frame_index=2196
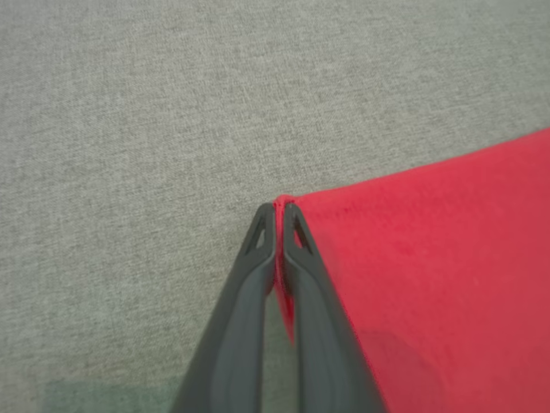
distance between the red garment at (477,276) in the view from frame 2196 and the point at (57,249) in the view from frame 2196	17.2 centimetres
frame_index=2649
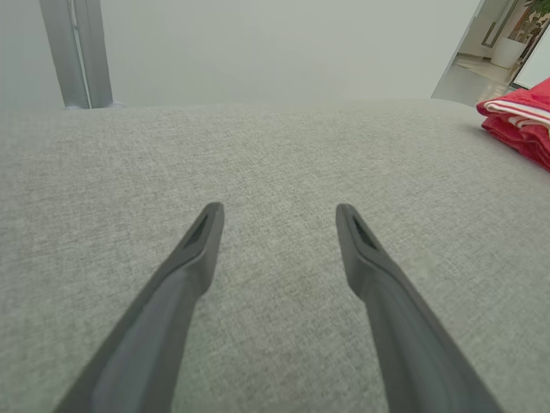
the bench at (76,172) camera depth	14.0 centimetres
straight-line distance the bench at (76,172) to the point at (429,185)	22.1 centimetres
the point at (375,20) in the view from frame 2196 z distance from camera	15.1 centimetres
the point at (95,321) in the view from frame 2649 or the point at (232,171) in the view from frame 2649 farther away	the point at (232,171) in the view from frame 2649
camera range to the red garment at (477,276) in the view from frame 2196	11.6 centimetres
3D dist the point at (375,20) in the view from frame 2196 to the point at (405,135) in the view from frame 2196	7.2 centimetres
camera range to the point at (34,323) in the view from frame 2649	8.3 centimetres
